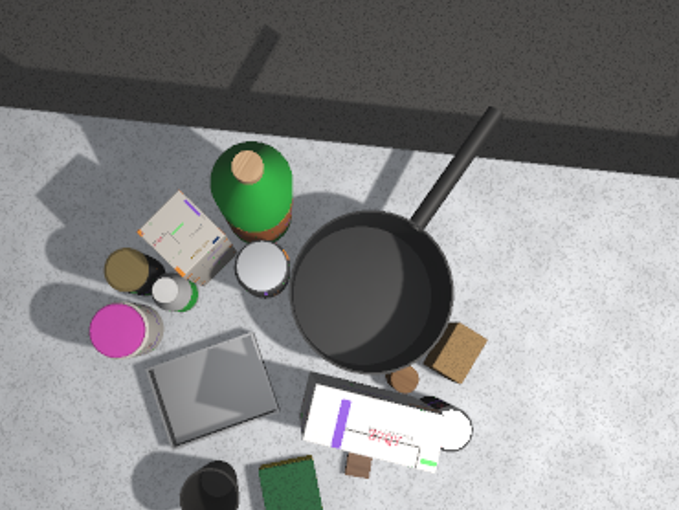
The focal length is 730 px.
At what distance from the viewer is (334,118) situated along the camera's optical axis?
1809 millimetres

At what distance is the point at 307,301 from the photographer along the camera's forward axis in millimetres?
991

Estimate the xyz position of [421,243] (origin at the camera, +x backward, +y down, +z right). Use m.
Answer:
(-0.948, -0.015, 0.104)

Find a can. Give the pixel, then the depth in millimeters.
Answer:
(133, 272), 850 millimeters

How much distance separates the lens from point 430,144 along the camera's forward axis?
5.969 feet

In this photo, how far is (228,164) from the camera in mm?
733

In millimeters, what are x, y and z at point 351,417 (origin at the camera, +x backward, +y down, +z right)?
(-773, 172, 12)

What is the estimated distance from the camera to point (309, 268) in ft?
3.27

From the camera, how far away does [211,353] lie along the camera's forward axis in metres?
0.98

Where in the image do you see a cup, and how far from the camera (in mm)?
[210, 496], 954 mm

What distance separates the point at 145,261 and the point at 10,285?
247 mm

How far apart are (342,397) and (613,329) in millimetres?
449

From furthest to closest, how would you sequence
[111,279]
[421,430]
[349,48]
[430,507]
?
[349,48] > [430,507] > [111,279] > [421,430]

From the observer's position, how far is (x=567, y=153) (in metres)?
1.84

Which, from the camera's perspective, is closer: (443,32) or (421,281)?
(421,281)

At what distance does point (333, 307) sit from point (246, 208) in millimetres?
288

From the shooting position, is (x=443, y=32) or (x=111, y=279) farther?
(x=443, y=32)

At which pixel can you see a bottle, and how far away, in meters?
[254, 191], 0.724 meters

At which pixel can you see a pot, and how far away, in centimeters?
(380,279), 100.1 centimeters

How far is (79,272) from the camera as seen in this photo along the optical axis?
97.7 centimetres

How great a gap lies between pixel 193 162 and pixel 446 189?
0.35m
